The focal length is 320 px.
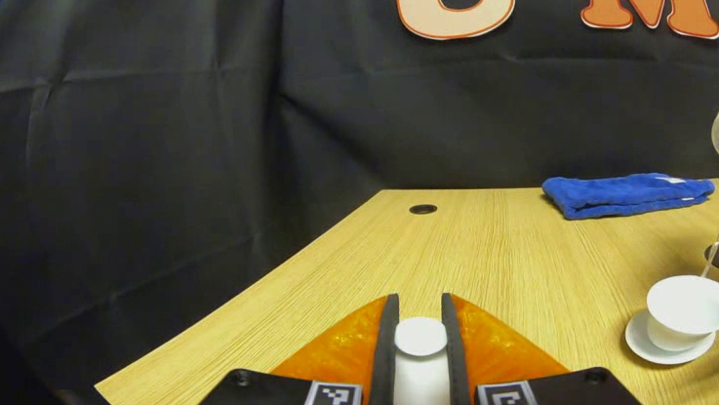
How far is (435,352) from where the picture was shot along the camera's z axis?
107mm

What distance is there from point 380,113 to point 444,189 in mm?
254

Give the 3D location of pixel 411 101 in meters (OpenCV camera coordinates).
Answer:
(0.110, -0.255, 0.651)

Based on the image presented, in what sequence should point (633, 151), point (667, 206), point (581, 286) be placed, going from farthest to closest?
1. point (633, 151)
2. point (667, 206)
3. point (581, 286)

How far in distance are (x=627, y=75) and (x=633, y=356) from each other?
61.8 cm

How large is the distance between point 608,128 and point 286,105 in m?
0.77

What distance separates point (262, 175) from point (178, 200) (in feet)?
0.70

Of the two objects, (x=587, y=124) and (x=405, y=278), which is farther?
(x=587, y=124)

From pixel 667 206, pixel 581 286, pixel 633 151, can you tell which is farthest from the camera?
pixel 633 151

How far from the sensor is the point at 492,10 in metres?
0.49

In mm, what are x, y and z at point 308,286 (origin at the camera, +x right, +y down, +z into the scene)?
(-66, 118, 373)

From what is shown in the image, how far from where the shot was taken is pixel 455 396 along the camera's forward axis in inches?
2.92

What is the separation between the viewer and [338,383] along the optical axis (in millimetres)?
79

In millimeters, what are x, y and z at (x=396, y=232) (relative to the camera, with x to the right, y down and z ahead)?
(62, 59, 525)

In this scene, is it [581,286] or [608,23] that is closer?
[581,286]

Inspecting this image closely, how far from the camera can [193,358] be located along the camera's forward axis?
0.24m

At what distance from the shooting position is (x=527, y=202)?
0.57m

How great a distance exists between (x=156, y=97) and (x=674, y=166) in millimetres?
1083

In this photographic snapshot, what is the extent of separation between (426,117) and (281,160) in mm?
375

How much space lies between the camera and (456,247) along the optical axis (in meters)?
0.44

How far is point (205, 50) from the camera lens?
49.4cm

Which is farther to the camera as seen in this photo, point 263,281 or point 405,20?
point 405,20

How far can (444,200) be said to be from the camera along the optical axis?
0.65 meters
